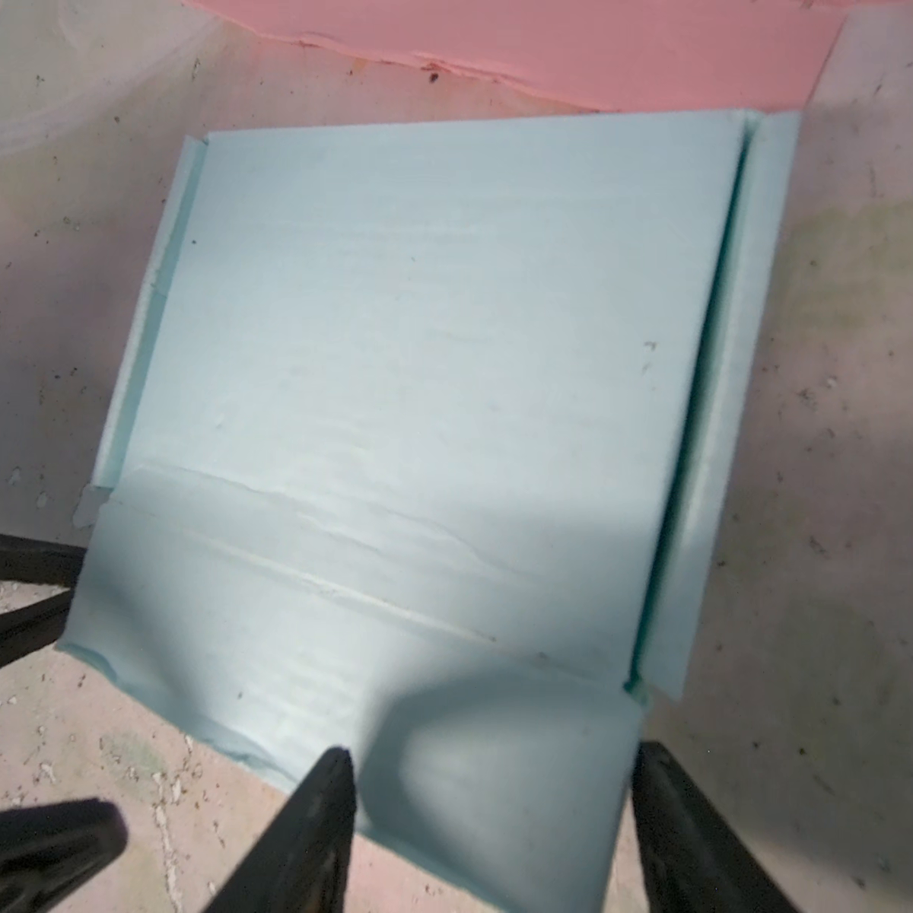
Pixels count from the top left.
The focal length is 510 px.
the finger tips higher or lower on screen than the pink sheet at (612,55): Lower
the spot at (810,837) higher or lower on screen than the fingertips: Lower
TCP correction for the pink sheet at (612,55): Right by 3.9 cm / up by 12.3 cm
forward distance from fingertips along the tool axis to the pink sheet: 12.3 cm
